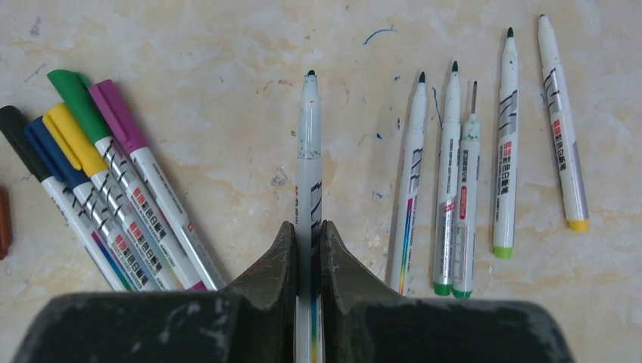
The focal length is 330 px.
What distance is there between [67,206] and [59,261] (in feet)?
0.12

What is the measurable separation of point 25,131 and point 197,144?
0.08 metres

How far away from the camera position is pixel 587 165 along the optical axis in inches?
7.87

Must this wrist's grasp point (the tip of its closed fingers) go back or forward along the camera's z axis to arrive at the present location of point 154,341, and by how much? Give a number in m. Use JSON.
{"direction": "back", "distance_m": 0.118}

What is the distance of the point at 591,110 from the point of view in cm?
19.9

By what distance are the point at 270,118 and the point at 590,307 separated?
0.23 m

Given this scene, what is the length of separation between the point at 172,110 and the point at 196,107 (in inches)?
0.53

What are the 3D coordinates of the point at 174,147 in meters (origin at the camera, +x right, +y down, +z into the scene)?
(-0.082, -0.020, 0.183)

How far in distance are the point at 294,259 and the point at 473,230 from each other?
13.0cm

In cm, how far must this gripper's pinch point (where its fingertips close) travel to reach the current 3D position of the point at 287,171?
5.0

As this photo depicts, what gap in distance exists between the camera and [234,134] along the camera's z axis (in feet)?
0.61

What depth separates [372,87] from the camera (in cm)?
18.9

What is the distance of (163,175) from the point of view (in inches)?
6.95

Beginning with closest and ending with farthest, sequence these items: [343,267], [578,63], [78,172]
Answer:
[343,267] → [78,172] → [578,63]

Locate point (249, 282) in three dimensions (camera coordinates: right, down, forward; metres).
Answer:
(-0.018, 0.024, 0.080)

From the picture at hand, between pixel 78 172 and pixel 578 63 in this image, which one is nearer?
pixel 78 172

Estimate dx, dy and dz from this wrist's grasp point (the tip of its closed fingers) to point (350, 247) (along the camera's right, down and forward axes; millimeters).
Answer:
(21, 17, 43)

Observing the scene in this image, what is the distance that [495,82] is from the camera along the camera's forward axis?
193mm

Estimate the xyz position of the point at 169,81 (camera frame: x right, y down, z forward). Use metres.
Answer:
(-0.085, -0.057, 0.181)

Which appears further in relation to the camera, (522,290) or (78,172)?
(522,290)

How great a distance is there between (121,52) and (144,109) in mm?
33

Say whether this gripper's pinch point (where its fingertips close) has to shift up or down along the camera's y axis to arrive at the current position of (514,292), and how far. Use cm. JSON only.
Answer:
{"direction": "down", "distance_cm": 4.6}

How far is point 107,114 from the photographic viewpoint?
166 millimetres

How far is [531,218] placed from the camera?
199mm

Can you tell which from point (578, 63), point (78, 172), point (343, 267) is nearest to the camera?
point (343, 267)

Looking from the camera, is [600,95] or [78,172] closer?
[78,172]

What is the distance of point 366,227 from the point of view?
0.629ft
